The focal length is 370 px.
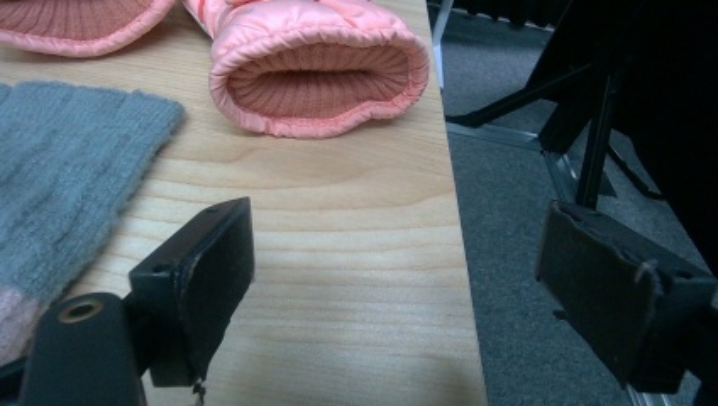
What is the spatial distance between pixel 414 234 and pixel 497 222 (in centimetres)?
88.8

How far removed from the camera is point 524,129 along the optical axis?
126.1cm

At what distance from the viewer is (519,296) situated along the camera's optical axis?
825 millimetres

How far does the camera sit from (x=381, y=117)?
18.4 cm

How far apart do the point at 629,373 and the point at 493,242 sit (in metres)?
0.904

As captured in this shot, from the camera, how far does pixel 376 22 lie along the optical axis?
0.152 metres

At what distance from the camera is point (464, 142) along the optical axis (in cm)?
117.4

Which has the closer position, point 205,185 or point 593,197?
point 205,185

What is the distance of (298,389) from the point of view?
0.349 feet

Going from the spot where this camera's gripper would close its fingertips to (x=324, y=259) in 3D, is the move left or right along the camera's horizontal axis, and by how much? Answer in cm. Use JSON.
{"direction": "left", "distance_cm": 2.1}

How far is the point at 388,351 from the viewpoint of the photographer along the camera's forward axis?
11.8 cm

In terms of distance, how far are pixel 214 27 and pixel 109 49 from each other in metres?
0.055

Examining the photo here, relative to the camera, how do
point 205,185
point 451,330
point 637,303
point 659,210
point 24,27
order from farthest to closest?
point 659,210, point 24,27, point 205,185, point 451,330, point 637,303

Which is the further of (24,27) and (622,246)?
(24,27)

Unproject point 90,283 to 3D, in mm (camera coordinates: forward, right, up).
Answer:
(116, -85, -26)

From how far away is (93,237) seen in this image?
124 mm

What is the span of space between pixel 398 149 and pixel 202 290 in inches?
5.13

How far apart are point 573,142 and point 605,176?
0.148 metres

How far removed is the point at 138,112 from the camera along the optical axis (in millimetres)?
157

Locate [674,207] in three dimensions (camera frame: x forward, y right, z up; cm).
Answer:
(87.7, 76.0, -1.1)

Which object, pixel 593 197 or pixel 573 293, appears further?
pixel 593 197

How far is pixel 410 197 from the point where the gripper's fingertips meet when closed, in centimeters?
5.3

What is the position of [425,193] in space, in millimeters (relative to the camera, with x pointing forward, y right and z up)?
(165, 30, 4)

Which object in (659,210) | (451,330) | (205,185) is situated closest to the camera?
(451,330)

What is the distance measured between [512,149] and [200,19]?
1153 millimetres

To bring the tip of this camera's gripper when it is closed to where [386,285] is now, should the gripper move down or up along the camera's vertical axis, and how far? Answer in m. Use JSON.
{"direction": "down", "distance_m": 0.023}

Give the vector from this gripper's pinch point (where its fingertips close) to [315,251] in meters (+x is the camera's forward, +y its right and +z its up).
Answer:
(0.025, -0.025, -0.012)
